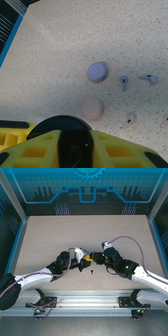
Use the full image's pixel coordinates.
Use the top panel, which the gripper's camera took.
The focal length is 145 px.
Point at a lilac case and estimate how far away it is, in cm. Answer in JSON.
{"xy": [97, 72], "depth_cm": 33.7}
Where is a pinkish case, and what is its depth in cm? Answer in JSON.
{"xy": [93, 108], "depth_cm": 30.6}
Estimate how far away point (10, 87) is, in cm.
53.9
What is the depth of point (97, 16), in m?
0.44
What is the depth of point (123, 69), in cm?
32.6
